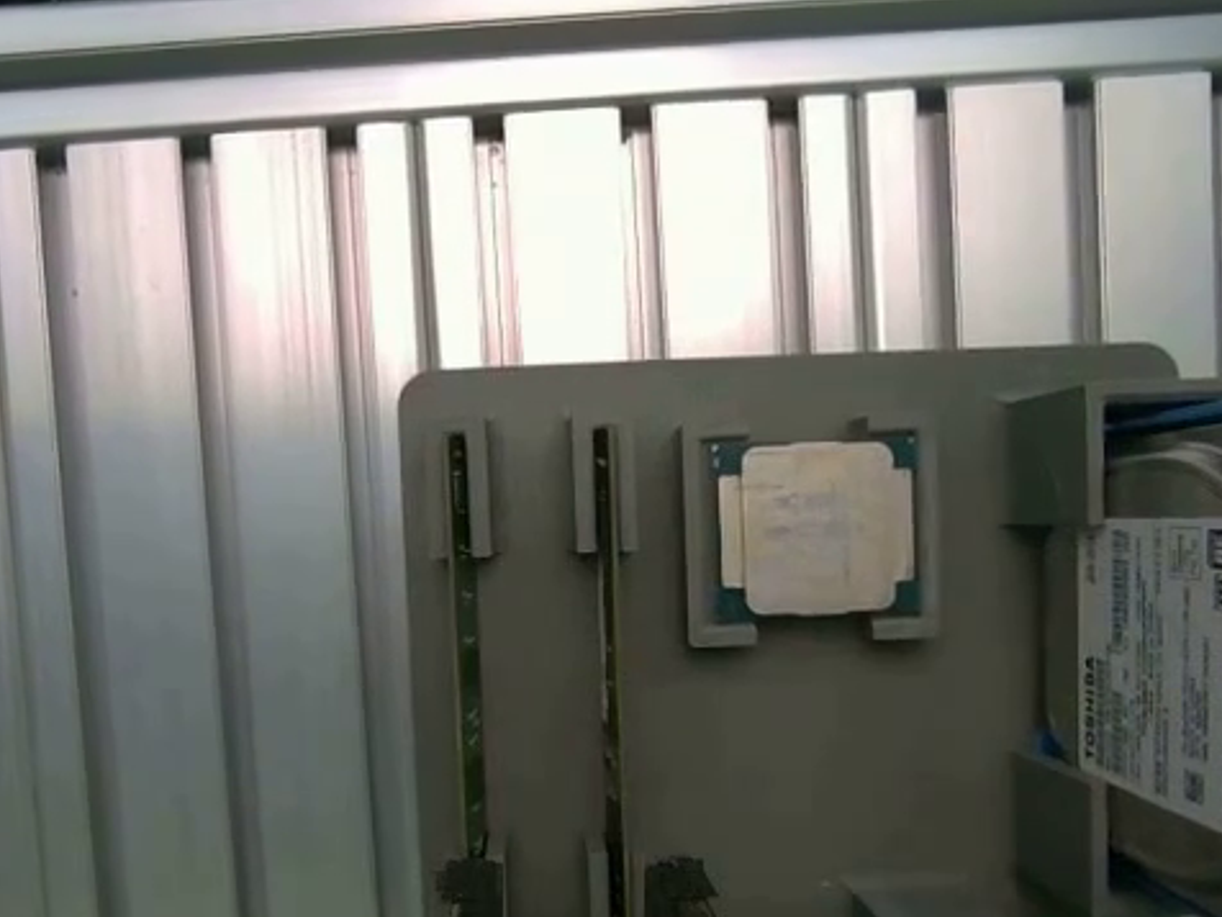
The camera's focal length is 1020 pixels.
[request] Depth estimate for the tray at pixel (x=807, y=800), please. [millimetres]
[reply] 271 mm
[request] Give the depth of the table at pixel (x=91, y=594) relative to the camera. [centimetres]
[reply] 28.0 cm
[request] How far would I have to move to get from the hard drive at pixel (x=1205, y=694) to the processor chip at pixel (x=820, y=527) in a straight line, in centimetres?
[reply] 9.0 cm
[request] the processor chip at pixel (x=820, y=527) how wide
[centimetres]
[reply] 5.0 cm
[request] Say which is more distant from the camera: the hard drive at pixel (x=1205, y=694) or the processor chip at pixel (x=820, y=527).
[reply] The processor chip
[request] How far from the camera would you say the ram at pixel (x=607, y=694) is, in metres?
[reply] 0.261 m
